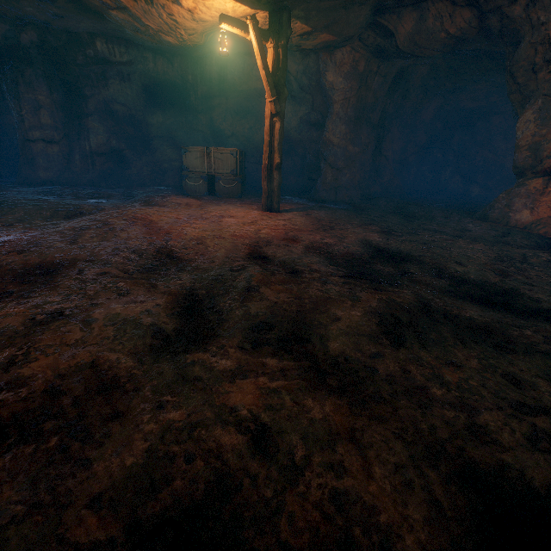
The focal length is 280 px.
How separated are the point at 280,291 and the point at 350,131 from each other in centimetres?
941

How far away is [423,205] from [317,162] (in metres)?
4.90

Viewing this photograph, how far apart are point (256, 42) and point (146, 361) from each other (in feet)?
23.6

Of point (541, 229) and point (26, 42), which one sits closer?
point (541, 229)

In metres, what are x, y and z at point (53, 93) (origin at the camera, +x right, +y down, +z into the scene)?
(-8.25, -6.77, 10.25)

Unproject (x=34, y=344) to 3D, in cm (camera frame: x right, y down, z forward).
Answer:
(-184, 53, 210)

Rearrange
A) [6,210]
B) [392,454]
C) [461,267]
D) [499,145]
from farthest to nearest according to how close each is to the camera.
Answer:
1. [499,145]
2. [6,210]
3. [461,267]
4. [392,454]

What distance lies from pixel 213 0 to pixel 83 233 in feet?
19.2

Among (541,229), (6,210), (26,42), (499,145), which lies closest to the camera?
(6,210)

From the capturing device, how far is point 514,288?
3.75m

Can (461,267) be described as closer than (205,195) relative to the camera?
Yes

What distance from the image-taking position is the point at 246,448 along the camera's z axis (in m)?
1.51

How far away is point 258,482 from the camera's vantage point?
1342 mm

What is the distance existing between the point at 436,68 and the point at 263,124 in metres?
7.13

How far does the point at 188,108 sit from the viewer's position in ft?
41.8

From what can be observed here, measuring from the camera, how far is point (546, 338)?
2.64 meters

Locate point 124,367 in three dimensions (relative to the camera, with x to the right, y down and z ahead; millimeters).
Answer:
(-1095, 664, 1996)

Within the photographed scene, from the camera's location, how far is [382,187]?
12.5 m

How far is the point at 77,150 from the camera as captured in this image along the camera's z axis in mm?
11289

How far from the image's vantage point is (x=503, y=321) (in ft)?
9.60

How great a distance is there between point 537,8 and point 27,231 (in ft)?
36.3

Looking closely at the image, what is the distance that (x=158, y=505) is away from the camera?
124 centimetres

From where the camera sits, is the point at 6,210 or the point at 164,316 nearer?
the point at 164,316
